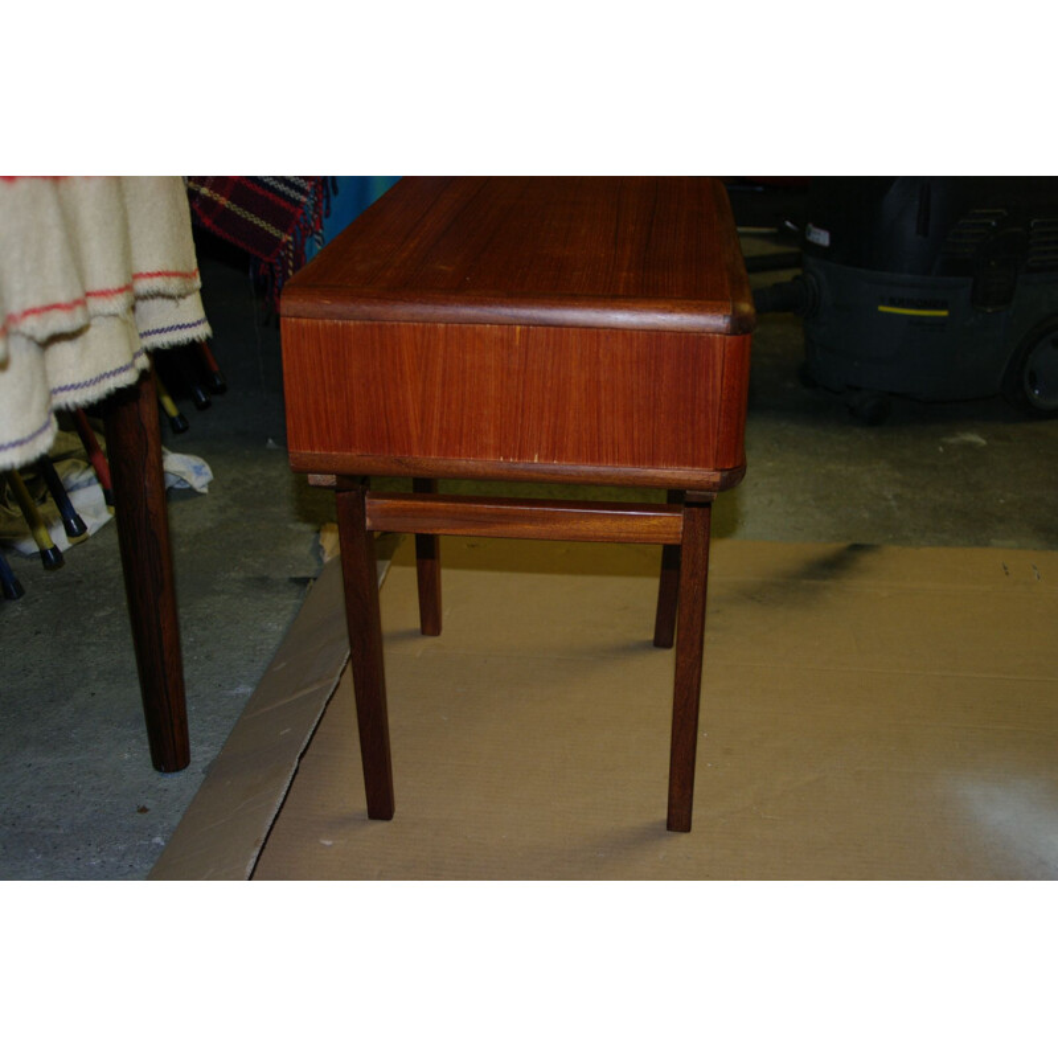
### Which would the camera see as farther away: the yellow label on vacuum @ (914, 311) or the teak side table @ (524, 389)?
The yellow label on vacuum

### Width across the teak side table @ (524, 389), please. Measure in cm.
41.8 centimetres

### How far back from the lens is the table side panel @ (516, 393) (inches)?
61.1 inches

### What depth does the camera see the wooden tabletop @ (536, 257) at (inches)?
64.0 inches

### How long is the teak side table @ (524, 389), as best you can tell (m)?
0.597 metres

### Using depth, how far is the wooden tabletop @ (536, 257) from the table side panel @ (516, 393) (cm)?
15.2 centimetres

